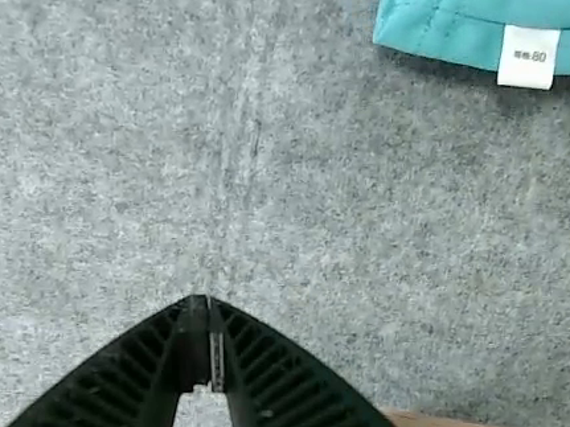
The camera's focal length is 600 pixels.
What is the depth value of the white size label at pixel (529, 53)?
It's roughly 6.8 inches from the lens.

Grasp planning: width of the white size label at pixel (529, 53)?
That'd be about 0.6 inches.

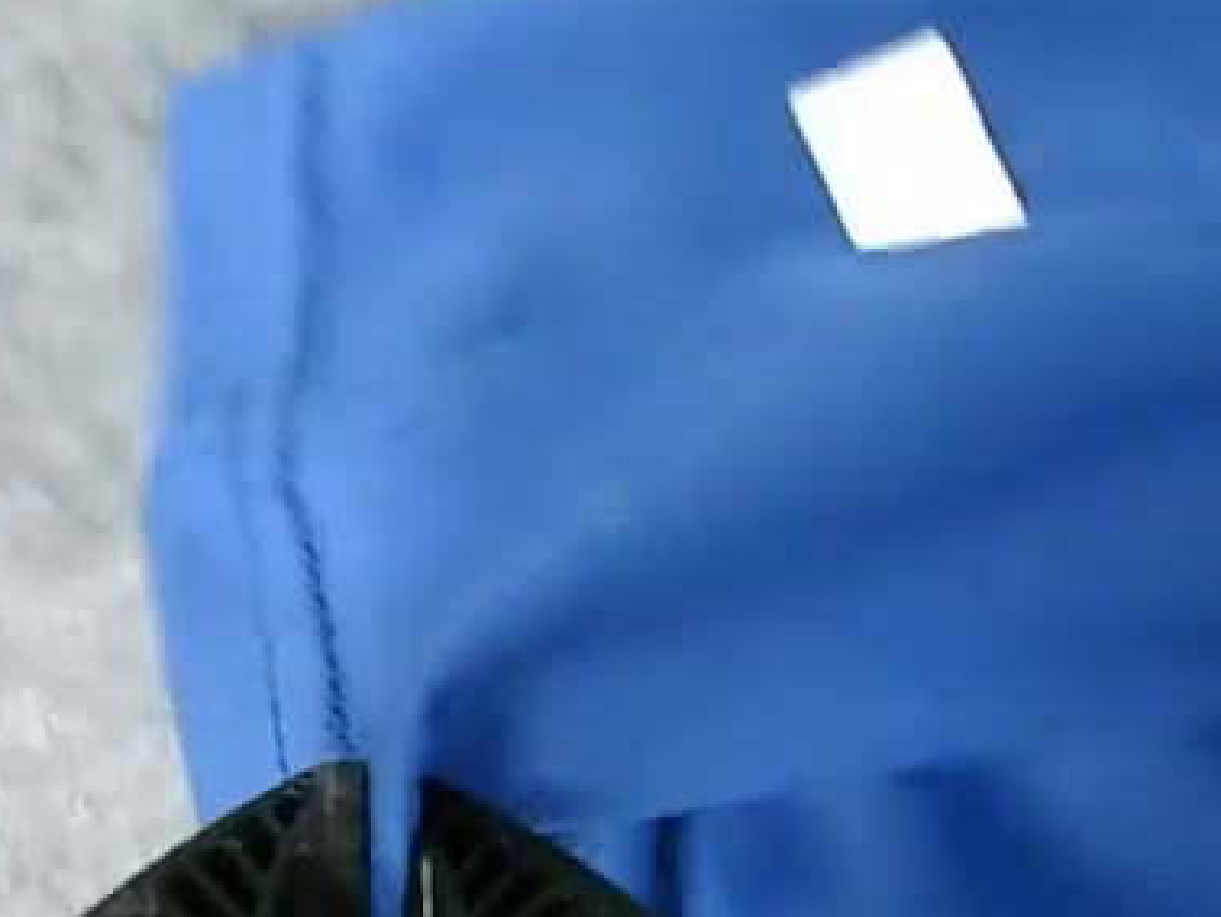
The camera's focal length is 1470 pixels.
What is the depth value of the white tag at pixel (906, 143)?
It's roughly 6.2 inches from the lens.

Grasp planning: width of the white tag at pixel (906, 143)?
That'd be about 0.7 inches.

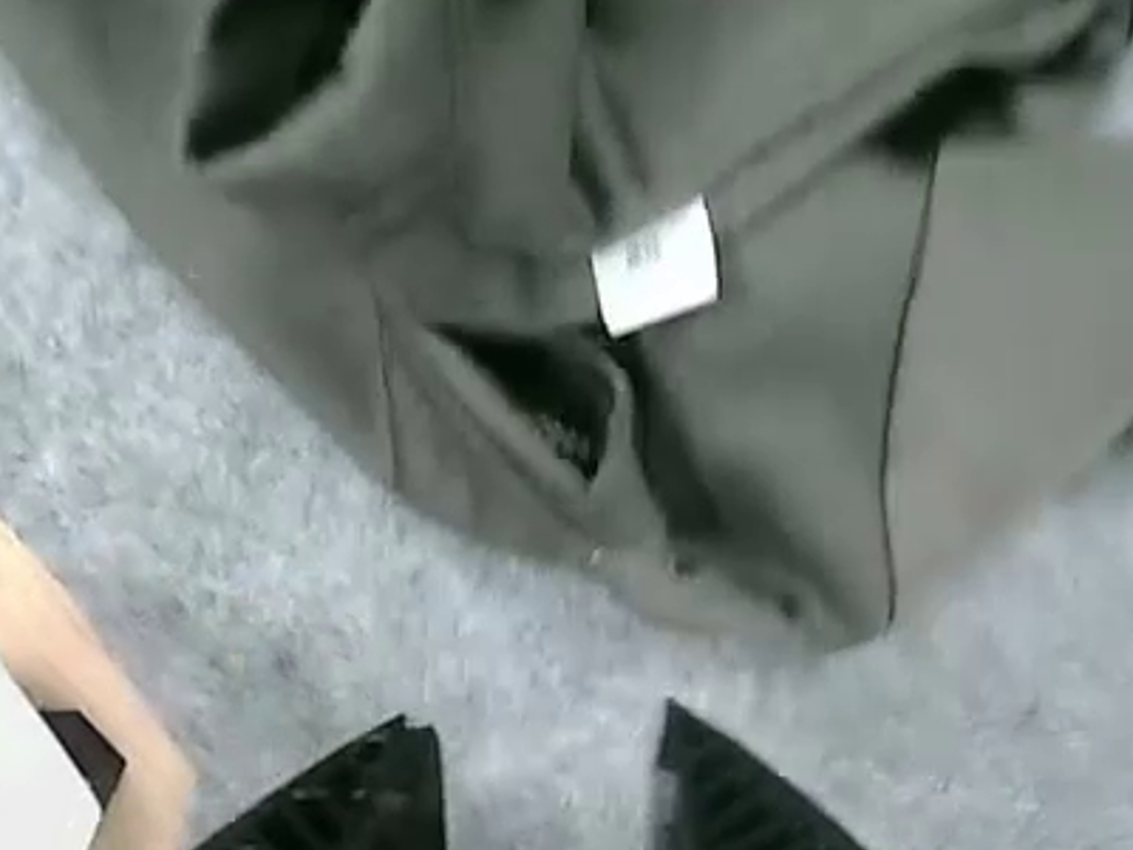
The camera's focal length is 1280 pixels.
What is the depth value of the olive shirt at pixel (1035, 281)?
It's roughly 7.5 inches from the lens.

Grasp planning: width of the small white tag at pixel (652, 264)?
That'd be about 0.7 inches.

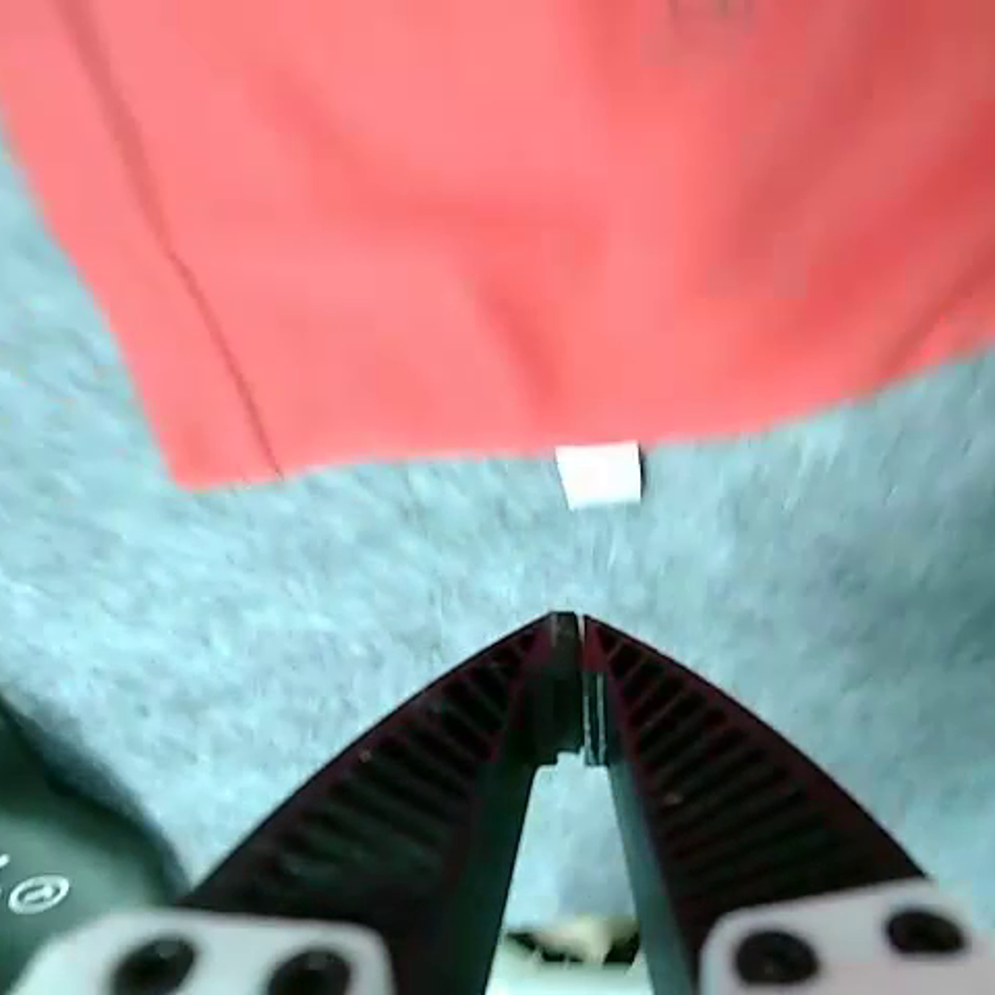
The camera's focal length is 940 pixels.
What is the depth value of the small white tag at pixel (602, 473)?
It's roughly 6.9 inches from the lens.

